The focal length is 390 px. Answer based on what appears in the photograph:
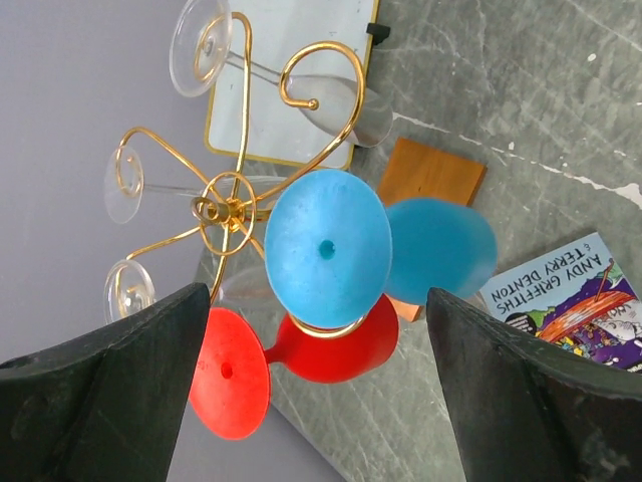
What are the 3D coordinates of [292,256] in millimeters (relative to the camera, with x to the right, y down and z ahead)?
(-14, 6, 196)

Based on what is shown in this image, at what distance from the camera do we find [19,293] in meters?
0.565

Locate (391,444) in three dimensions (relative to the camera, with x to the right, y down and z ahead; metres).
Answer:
(0.099, 0.277, 0.539)

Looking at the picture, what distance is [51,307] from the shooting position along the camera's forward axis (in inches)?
23.97

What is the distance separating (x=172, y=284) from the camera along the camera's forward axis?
77.4 centimetres

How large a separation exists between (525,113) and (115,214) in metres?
0.434

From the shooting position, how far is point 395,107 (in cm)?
53.7

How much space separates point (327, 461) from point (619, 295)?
0.473m

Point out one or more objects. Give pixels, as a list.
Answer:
- blue wine glass [327, 247]
- wine glass rack [226, 211]

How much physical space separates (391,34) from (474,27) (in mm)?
114

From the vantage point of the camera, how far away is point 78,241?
23.50 inches

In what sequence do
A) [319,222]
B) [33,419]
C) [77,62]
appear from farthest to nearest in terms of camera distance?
[77,62]
[319,222]
[33,419]

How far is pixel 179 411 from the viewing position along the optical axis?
4.76 inches

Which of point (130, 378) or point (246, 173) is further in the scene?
point (246, 173)

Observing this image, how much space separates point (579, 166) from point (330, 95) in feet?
0.911

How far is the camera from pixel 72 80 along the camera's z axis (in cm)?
49.8

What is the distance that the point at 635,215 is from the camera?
1.257 feet

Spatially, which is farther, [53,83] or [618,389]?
[53,83]
